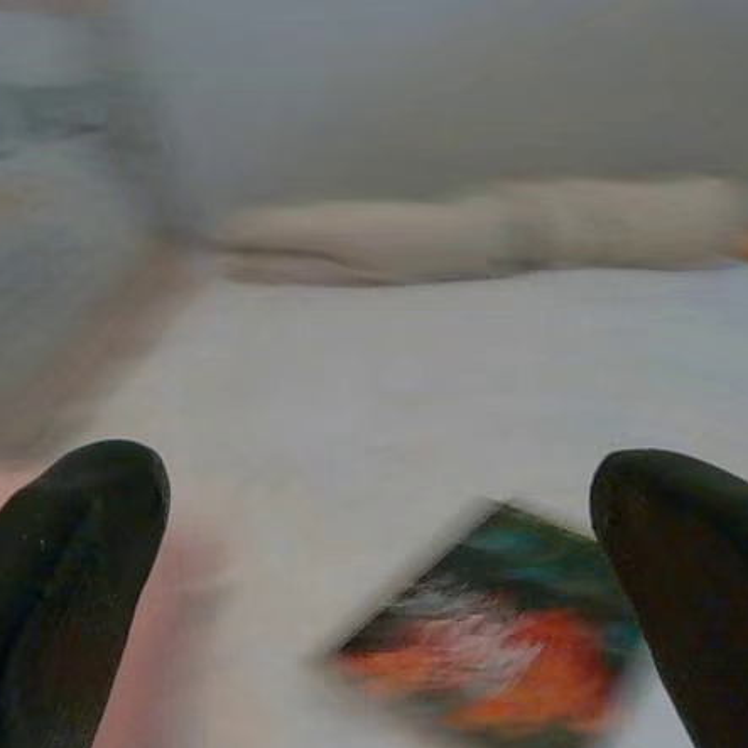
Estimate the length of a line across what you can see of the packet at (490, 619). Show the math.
Real span ≈ 13.5 cm
Endpoints: (414, 578), (620, 690)
Span in the image = √((620 - 414)² + (690 - 578)²) = 234 px
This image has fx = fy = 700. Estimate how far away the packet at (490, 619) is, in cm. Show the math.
Distance = focal length × real span / span in the image = 700 × 13.5 / 234 = 40.4 cm
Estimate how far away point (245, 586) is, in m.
0.46
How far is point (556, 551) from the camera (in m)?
0.47
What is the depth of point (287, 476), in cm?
58.6
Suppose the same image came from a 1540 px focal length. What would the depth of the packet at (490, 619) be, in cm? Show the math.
Distance = focal length × real span / span in the image = 1540 × 13.5 / 234 = 88.8 cm
